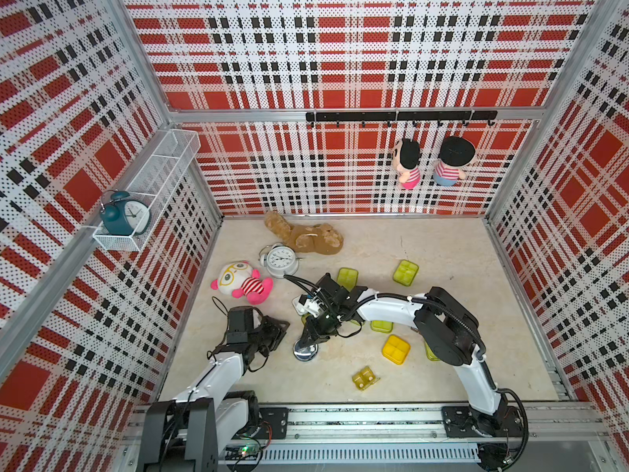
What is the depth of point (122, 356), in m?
0.74
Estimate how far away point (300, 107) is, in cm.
91.6
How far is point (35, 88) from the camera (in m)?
0.54
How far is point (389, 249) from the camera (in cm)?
112.6
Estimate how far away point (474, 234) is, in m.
1.20
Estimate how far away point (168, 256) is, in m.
0.93
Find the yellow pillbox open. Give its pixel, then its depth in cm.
(396, 350), 86.5 cm
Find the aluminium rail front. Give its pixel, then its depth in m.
(588, 421), 0.762 m
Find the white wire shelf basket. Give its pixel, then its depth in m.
(135, 217), 0.663 m
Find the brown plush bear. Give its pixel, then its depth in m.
(321, 238), 1.035 m
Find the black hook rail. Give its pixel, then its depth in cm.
(489, 115), 90.2 cm
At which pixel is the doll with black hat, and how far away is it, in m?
(456, 152), 0.946 m
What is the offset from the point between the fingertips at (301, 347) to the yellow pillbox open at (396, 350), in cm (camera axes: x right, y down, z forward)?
28.1, 1.8, 2.5
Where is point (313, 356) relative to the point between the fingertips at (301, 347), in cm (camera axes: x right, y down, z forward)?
3.6, 3.2, 1.0
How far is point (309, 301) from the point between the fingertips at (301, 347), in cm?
13.3
